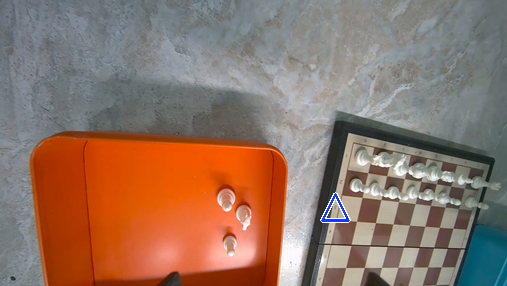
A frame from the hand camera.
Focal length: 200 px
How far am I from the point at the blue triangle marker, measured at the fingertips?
roughly 6.9 inches
